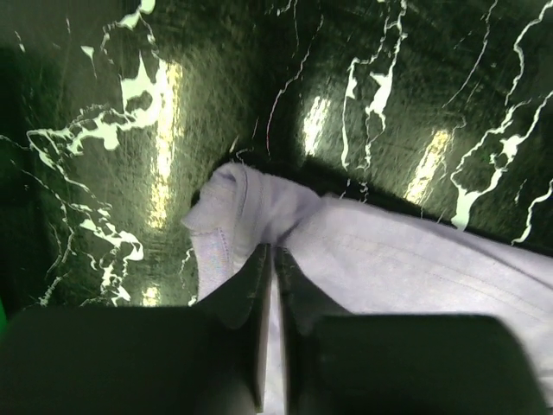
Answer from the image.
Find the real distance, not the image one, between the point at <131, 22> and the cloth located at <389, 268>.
14.9cm
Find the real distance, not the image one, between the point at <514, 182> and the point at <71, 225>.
20.6cm
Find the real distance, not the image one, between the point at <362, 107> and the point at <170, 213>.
9.4cm
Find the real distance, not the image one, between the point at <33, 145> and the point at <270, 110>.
9.7cm
